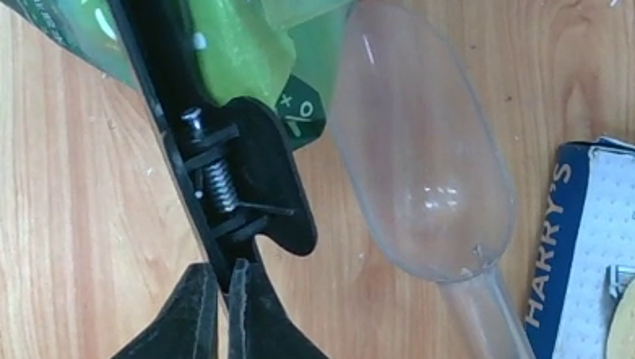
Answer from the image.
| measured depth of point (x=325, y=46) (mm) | 183 |
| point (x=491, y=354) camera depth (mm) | 295 |
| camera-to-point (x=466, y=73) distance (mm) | 327 |
